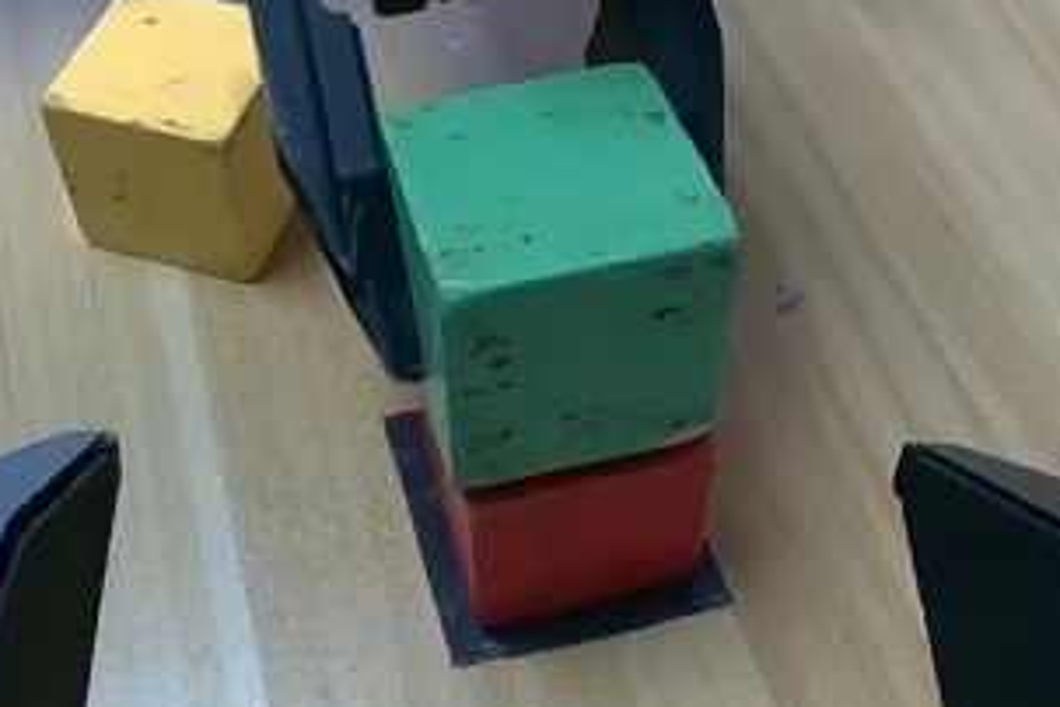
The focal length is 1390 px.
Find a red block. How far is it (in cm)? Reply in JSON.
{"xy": [547, 544], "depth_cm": 21.5}
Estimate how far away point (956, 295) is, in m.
0.268
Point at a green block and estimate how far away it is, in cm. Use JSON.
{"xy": [571, 236], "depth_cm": 17.5}
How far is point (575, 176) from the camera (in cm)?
18.3
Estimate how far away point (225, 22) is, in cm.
27.2
